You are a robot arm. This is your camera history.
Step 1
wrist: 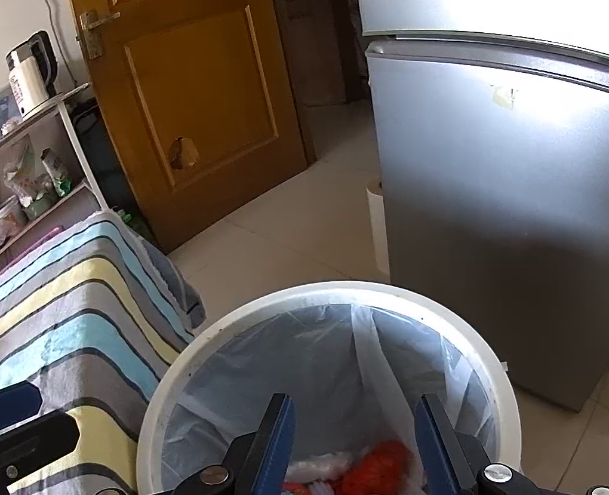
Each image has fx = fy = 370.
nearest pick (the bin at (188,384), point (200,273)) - the bin at (188,384)
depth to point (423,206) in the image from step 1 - 587 millimeters
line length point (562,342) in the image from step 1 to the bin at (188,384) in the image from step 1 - 548 millimeters
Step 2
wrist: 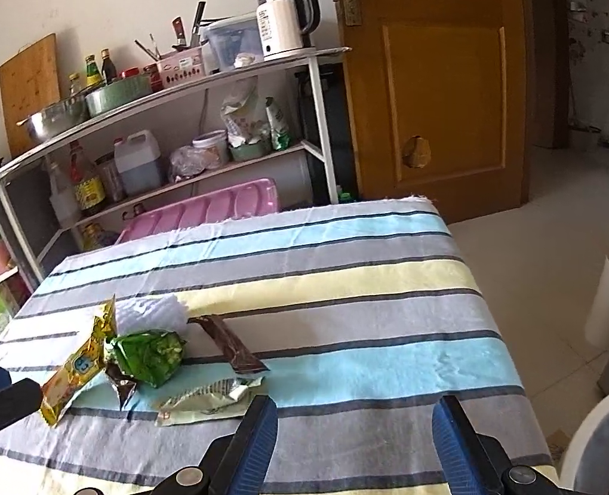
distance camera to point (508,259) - 1143 millimeters
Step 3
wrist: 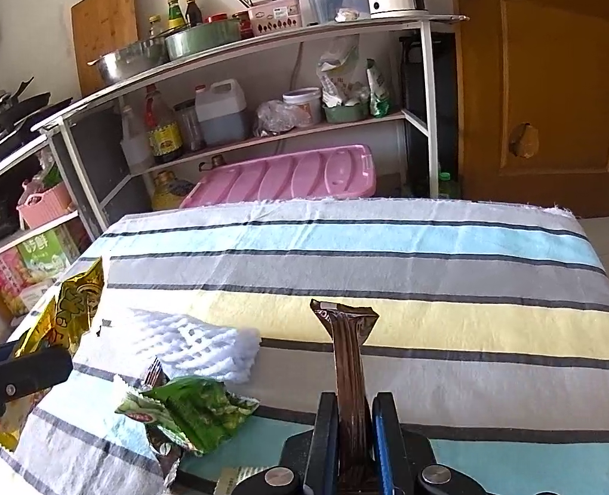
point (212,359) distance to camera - 200 millimeters
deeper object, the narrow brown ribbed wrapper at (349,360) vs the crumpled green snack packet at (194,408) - the crumpled green snack packet
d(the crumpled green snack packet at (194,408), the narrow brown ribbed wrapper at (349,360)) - 99 millimeters
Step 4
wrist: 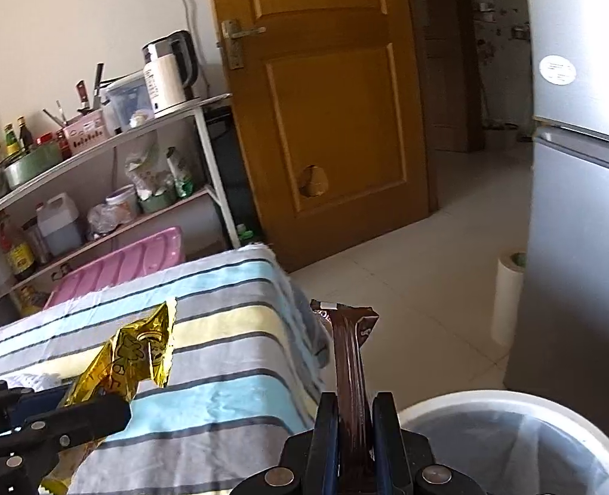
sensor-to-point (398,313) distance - 1100 millimeters
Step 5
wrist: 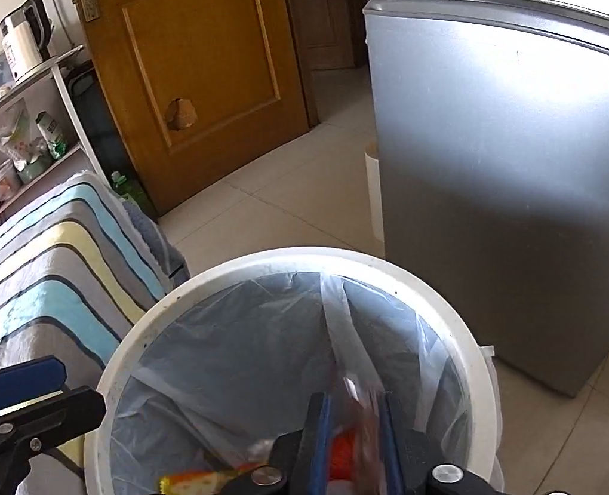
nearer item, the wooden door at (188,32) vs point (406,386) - point (406,386)
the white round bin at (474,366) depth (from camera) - 163 millimeters
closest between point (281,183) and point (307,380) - point (307,380)
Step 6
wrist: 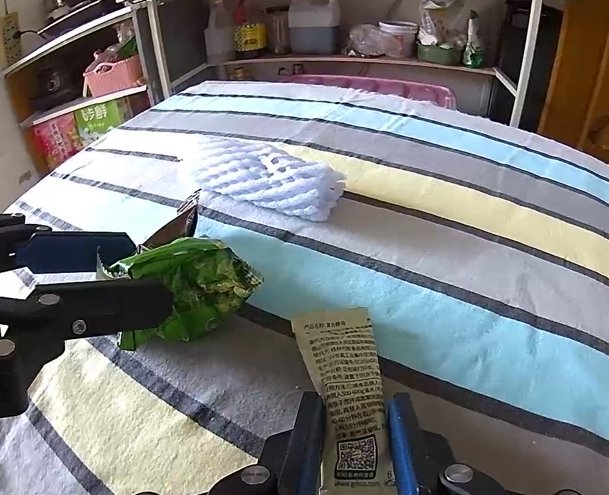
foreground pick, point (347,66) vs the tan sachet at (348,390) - the tan sachet at (348,390)
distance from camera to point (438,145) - 281 millimeters
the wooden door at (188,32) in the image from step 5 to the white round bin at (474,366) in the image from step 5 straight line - 1365 millimeters
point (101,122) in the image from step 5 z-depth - 1111 millimeters
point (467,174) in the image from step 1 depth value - 483 millimeters
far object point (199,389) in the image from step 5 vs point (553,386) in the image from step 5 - point (553,386) in the image from step 5
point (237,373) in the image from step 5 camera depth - 289 millimeters
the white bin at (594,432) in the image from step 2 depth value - 175 millimeters
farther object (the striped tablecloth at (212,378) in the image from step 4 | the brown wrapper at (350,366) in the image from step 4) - the striped tablecloth
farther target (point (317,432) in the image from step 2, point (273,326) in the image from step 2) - point (273,326) in the image from step 2
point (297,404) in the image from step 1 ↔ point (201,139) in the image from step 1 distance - 1227 millimeters
